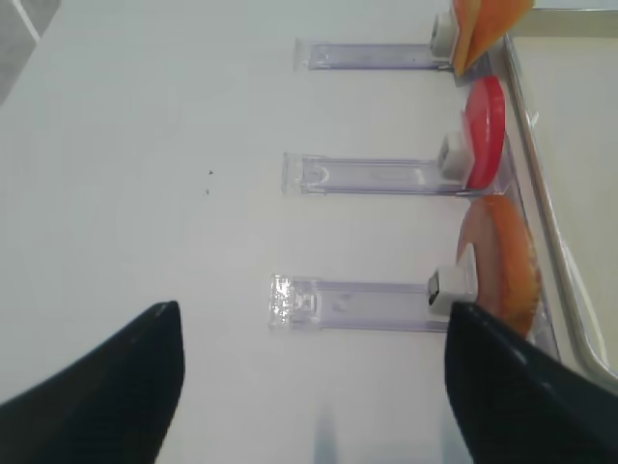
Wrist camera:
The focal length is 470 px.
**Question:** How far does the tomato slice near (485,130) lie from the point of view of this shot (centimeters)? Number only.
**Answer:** 32.7

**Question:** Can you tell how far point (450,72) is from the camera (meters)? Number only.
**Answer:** 0.452

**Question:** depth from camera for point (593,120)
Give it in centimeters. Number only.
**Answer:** 41.1

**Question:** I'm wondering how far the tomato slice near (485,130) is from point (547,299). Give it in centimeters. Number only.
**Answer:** 12.3

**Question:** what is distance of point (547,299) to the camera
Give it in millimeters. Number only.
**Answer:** 326

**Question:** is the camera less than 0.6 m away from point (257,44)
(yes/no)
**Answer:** Yes

